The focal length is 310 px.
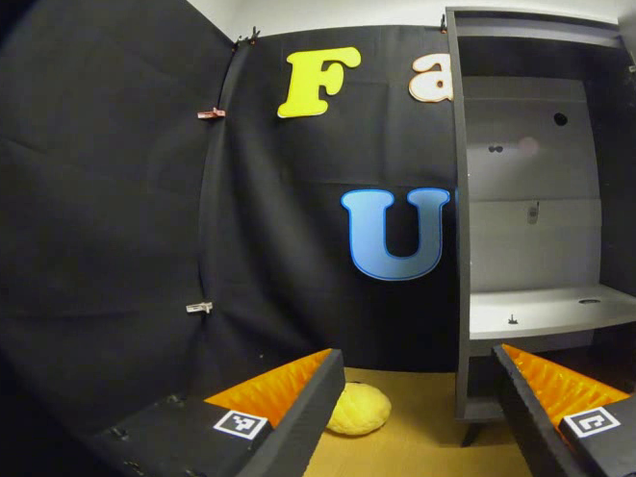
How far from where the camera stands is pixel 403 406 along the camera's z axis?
0.674m

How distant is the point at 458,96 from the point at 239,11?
4.764 feet

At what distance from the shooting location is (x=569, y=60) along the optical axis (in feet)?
1.325

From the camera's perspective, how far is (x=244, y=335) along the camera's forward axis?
3.518ft

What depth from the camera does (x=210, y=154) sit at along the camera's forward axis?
3.518 ft

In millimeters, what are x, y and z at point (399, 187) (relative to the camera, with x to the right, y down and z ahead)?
(243, -175, 886)

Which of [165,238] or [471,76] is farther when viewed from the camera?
[165,238]

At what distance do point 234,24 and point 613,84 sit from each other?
158.0cm

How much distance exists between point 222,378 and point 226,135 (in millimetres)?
1027

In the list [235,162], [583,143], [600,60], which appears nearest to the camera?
[600,60]

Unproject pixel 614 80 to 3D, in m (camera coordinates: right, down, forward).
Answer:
(0.594, -0.378, 0.331)

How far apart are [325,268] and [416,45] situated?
95.4 centimetres

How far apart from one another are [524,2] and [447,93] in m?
0.735

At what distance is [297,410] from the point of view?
4.19 inches

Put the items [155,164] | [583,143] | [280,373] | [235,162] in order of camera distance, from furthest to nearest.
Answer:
[235,162]
[155,164]
[583,143]
[280,373]

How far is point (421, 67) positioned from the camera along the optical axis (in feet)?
2.824

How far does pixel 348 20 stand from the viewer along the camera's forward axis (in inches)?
38.97

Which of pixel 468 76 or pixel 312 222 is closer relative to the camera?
pixel 468 76

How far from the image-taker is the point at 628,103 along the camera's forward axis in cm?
30.3

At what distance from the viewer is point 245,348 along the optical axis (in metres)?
1.075

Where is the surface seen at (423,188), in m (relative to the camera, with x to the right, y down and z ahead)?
(0.311, -0.170, 0.859)

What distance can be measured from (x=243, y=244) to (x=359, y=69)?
2.635 feet
